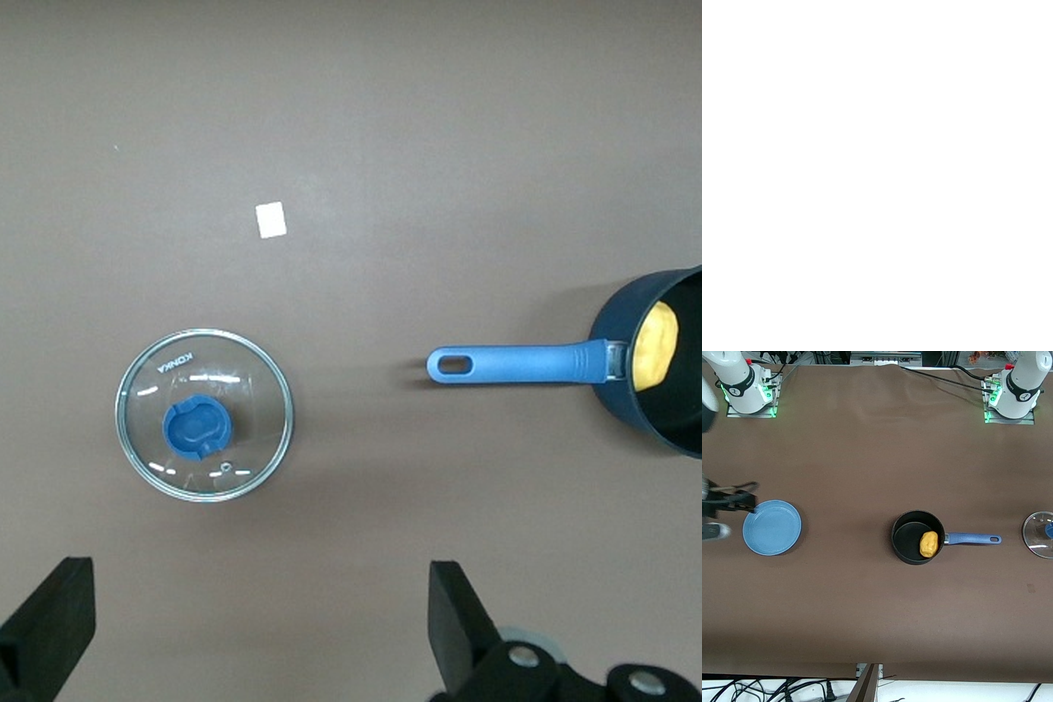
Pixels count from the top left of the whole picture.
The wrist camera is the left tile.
How wide is the lid seen at x=207, y=435 from the gripper's point of view? In cm, please. A rough figure will do.
17 centimetres
What depth does the camera see the potato seen at x=657, y=347 at? In cm, please. A rough figure will do.
51 centimetres
The small white scrap seen at x=272, y=219 is how far from the camera? In cm, please. A rough figure will do.
54 centimetres
